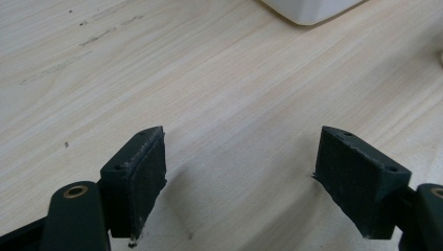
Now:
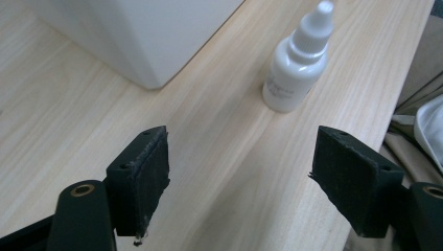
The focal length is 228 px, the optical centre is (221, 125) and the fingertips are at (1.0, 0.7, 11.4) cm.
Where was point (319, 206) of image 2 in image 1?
out of view
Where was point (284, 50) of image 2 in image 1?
out of view
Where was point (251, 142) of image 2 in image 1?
[422, 106]
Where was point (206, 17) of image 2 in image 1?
out of view
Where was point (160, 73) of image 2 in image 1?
[324, 7]
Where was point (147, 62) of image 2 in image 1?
out of view
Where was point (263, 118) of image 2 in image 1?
[440, 85]
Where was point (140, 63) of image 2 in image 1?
out of view
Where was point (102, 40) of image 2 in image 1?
out of view
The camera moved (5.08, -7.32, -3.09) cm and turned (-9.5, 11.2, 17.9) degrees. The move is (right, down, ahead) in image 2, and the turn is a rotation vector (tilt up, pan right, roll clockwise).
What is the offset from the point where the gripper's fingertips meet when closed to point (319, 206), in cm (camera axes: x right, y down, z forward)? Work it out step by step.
In image 1: out of view, so can't triangulate
Depth ~ 15.0 cm
Right of the camera = (x - centre x) * depth / focal length = (319 - 221) * 15.0 / 228 = 6.4 cm
Down from the camera = (y - centre y) * depth / focal length = (206 - 125) * 15.0 / 228 = 5.3 cm
Offset = (right, down, depth) - fingertips = (6.4, 5.3, 15.0) - (1.0, 0.7, 11.4) = (5.4, 4.6, 3.6) cm
Between the fingers? no
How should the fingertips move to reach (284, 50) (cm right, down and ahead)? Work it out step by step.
In image 1: out of view, so can't triangulate
Depth ~ 13.1 cm
Right of the camera = (x - centre x) * depth / focal length = (284 - 221) * 13.1 / 228 = 3.6 cm
Down from the camera = (y - centre y) * depth / focal length = (50 - 125) * 13.1 / 228 = -4.3 cm
Offset = (right, down, depth) - fingertips = (3.6, -4.3, 13.1) - (1.0, 0.7, 11.4) = (2.6, -5.0, 1.7) cm
Between the fingers? no
